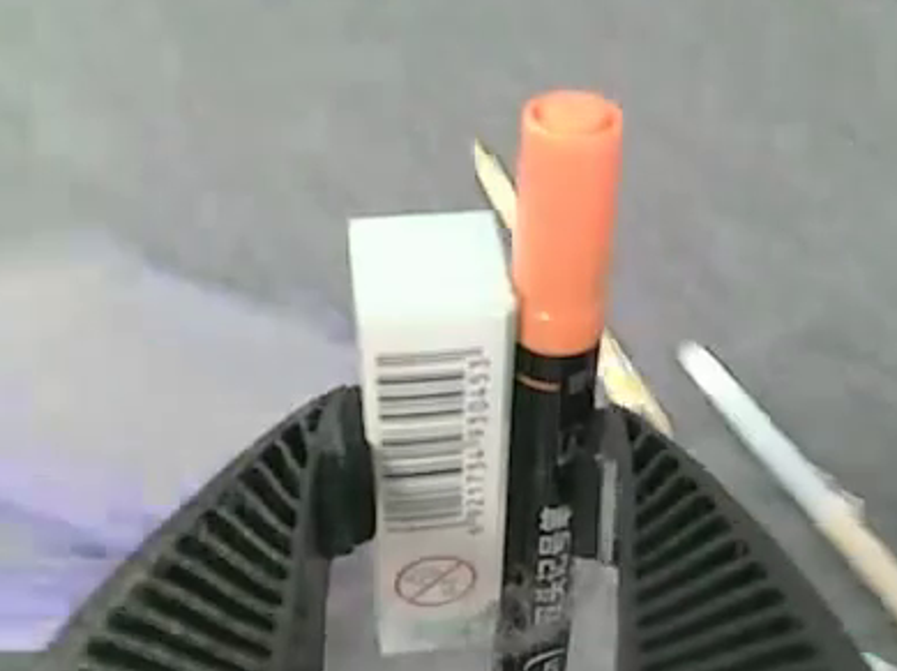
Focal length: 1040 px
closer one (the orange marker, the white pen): the orange marker
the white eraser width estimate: 17 millimetres
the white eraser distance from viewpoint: 119 millimetres
